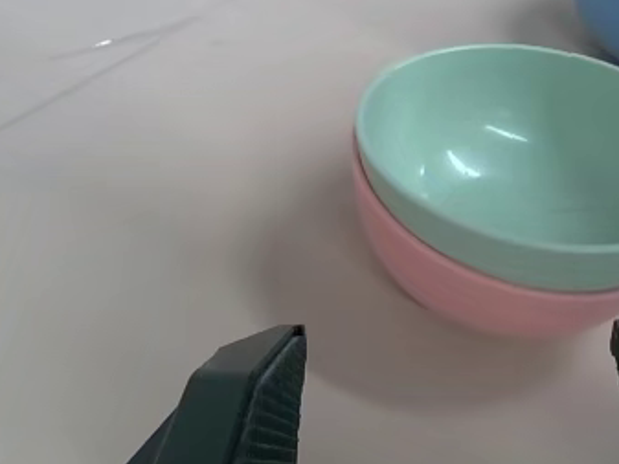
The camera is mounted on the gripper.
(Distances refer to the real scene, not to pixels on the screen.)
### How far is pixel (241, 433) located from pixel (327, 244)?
About 9.1 inches

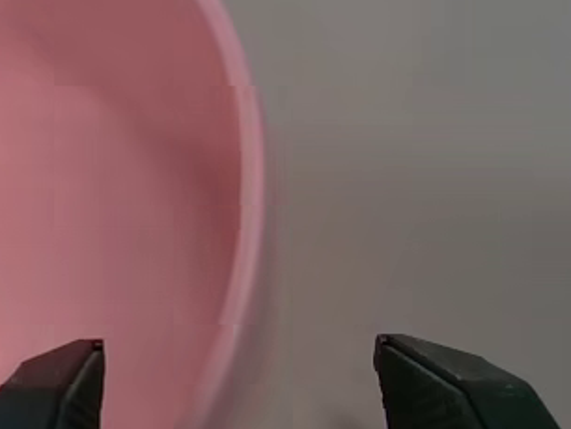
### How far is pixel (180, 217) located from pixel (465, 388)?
About 3.5 inches

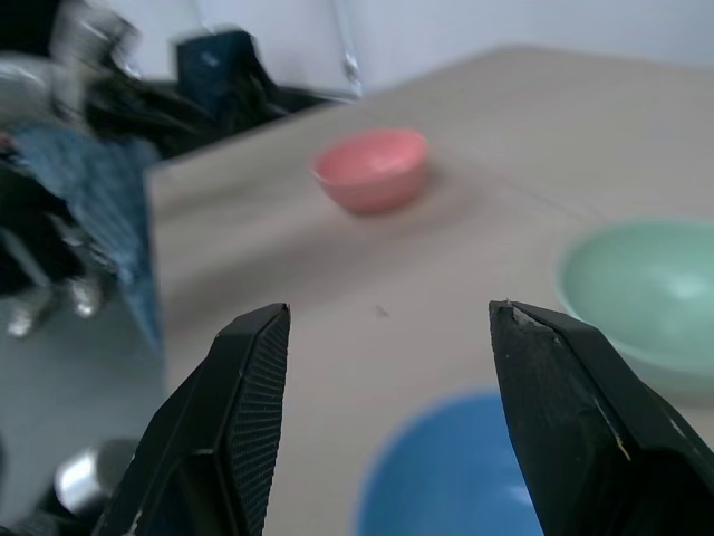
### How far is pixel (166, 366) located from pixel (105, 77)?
About 10.3 inches

